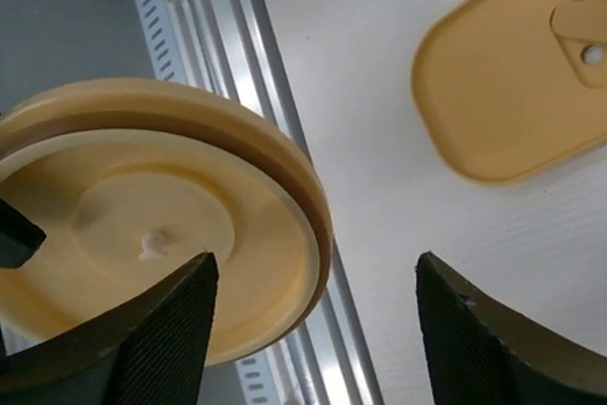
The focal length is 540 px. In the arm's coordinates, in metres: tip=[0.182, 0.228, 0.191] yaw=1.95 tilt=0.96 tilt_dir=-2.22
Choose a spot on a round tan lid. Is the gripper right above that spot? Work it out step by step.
Round tan lid: pixel (128, 203)
Spot straight below the gripper: (327, 259)
Offset right in the image ≈ -0.048 m
Offset up in the image ≈ 0.016 m
Image right, in the arm's axes = (cos(yaw), sin(yaw)) = (cos(1.95), sin(1.95)) = (-0.370, 0.929)
Image up, in the arm's axes = (-sin(yaw), cos(yaw)) = (-0.929, -0.370)
Move = offset right × image right + offset up × image up = -0.048 × (-0.370, 0.929) + 0.016 × (-0.929, -0.370) = (0.003, -0.051) m
Goal = tip + move = (0.182, 0.228) + (0.003, -0.051) = (0.185, 0.177) m
Length of the move = √(0.003² + (-0.051)²) = 0.051 m
Lined up (within 0.02 m)? 0.051 ≥ 0.02, so no
